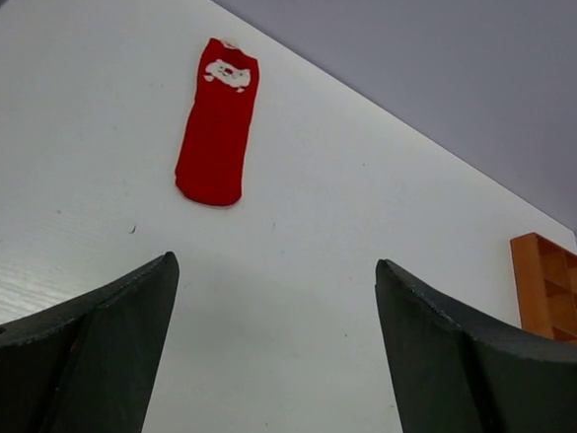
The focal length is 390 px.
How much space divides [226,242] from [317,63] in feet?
1.226

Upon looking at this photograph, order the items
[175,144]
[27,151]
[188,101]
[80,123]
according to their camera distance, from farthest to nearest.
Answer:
[188,101] > [175,144] > [80,123] > [27,151]

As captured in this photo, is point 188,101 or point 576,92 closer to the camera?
point 188,101

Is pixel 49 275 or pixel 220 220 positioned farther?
pixel 220 220

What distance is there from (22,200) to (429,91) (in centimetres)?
60.4

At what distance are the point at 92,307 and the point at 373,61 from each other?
0.630m

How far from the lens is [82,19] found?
463 millimetres

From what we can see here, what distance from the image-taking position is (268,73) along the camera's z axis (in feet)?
1.912

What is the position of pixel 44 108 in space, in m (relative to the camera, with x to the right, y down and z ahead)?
(-0.254, -0.112, 0.401)

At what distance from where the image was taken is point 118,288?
4.20 inches

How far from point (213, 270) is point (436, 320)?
14.08 inches

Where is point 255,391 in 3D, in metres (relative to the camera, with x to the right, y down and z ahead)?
(-0.034, 0.181, 0.397)

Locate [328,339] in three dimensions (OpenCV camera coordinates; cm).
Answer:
(4.9, 14.8, 46.1)

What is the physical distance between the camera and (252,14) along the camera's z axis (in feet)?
1.967

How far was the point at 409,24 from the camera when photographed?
0.563m

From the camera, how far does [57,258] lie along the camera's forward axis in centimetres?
35.5

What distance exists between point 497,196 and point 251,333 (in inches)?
23.91

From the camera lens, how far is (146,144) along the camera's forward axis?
44.1 centimetres

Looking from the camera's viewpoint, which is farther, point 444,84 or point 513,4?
point 444,84

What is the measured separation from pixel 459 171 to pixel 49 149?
2.196 ft

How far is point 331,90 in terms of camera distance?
64.2 cm

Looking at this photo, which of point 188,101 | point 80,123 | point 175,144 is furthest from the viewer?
point 188,101

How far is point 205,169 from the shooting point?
18.06 inches
